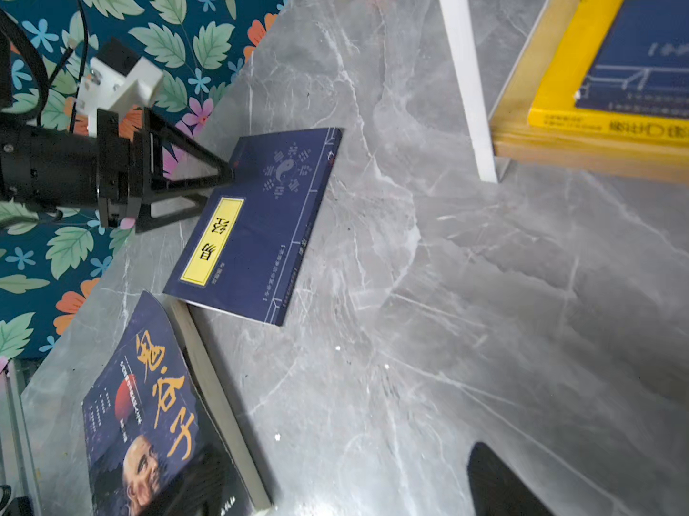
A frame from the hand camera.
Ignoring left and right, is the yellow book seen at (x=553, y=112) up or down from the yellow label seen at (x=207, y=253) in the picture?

up

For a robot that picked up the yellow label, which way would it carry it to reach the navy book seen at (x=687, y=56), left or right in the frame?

right

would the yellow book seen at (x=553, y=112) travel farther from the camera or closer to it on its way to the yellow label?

farther

